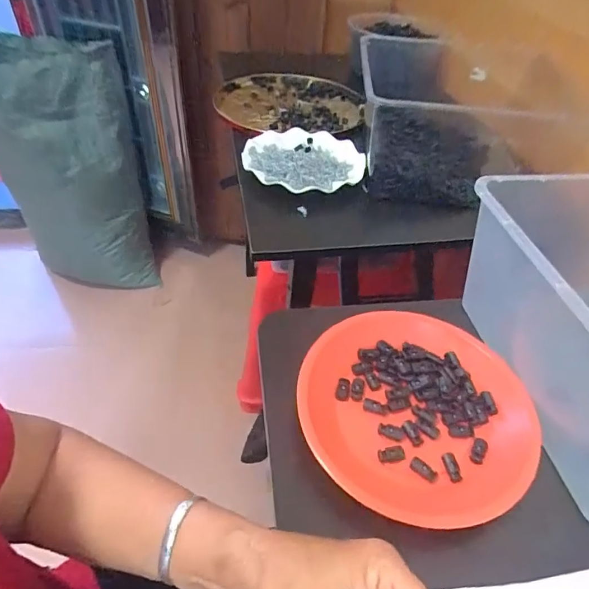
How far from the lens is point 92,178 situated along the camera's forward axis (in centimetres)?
134.6

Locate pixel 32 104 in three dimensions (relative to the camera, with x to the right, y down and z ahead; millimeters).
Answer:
(-690, -499, 1141)

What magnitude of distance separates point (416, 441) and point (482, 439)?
5.7 cm

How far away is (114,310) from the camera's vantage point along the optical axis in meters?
1.593

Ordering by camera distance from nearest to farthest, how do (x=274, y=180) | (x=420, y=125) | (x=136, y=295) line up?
(x=274, y=180)
(x=420, y=125)
(x=136, y=295)

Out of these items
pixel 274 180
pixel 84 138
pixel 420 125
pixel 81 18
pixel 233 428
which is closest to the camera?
pixel 274 180

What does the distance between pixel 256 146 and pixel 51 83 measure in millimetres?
755

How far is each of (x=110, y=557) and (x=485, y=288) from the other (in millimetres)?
411

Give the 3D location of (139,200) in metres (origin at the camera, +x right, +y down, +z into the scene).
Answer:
(-0.531, -0.325, 1.490)

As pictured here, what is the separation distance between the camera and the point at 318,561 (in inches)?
9.64

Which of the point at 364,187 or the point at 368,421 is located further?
the point at 364,187

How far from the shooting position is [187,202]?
1.582m

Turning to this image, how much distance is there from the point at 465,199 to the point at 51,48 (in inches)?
45.62

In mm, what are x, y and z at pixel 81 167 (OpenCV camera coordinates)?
(-640, -382, 1306)

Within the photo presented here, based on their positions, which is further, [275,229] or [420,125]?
[420,125]

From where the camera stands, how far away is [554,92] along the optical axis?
718 millimetres

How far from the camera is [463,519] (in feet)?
0.980

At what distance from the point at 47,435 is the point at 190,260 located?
1.402 metres

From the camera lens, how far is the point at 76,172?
1.309 metres

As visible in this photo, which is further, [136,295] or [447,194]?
[136,295]

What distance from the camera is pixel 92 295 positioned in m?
1.563

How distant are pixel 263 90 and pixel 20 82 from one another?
0.641 meters

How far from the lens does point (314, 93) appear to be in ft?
3.012
